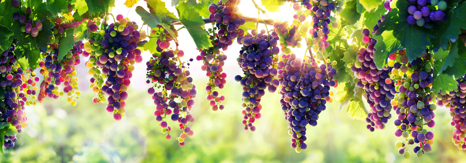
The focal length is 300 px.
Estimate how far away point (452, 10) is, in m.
0.45
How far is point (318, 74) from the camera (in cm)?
56.4
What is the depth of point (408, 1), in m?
0.48
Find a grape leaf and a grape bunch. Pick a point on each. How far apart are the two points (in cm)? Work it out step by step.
Grape leaf: at (442, 79), depth: about 54.0 cm
Grape bunch: at (173, 83), depth: about 61.0 cm
Offset in the image plane: about 50.0 cm
Depth offset = 61.0 - 54.0 = 7.0 cm
Straight-line distance = sqrt(offset in the image plane^2 + depth offset^2) = sqrt(50.0^2 + 7.0^2) = 50.5 cm
